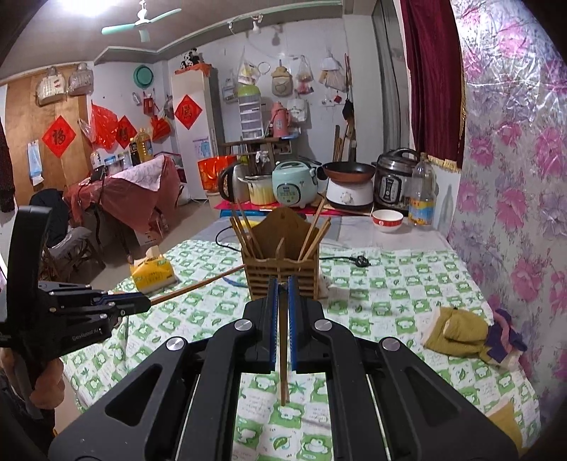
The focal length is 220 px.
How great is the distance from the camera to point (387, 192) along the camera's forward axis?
87.2 centimetres

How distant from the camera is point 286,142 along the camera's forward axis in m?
2.13

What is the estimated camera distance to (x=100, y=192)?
1.12 meters

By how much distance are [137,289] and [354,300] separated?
1.728ft

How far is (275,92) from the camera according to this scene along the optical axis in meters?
2.15

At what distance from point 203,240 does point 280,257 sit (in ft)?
1.69

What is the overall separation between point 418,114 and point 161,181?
2046 mm

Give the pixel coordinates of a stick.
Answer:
(282, 354)

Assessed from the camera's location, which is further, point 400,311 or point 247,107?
point 247,107

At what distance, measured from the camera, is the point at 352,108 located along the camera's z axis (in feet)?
6.64

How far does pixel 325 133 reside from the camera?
2.30m

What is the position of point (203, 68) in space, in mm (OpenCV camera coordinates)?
(-923, -1830, 1897)

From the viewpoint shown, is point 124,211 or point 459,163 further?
point 124,211

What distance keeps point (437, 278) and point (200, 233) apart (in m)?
0.89

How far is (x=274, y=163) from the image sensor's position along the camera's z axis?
2.11m

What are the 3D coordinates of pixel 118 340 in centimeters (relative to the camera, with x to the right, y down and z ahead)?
(-33.8, 23.3, 30.4)

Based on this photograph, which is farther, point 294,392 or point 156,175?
point 156,175

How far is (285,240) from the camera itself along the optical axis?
1.463 feet
